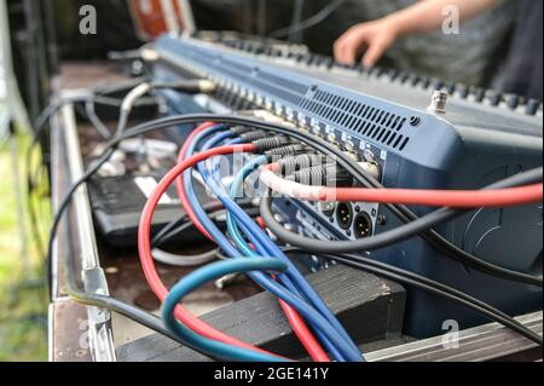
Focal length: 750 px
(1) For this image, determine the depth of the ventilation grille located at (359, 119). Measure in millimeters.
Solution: 767
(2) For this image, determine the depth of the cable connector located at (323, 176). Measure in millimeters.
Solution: 708
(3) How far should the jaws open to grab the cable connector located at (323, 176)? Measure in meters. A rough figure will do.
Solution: 0.02
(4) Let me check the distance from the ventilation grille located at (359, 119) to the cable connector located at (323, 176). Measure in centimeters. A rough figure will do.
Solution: 9
